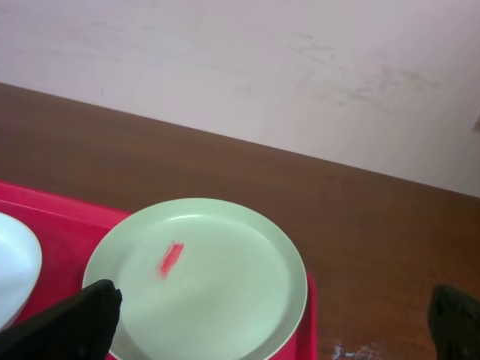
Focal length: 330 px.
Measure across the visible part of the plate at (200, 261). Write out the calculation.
Actual span ≈ 18.7 cm
Edges: (84, 279), (305, 279)
Span in pixels = 305 - 84 = 221 px
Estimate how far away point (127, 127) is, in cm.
56.5
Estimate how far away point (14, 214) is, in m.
0.330
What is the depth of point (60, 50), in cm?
57.1
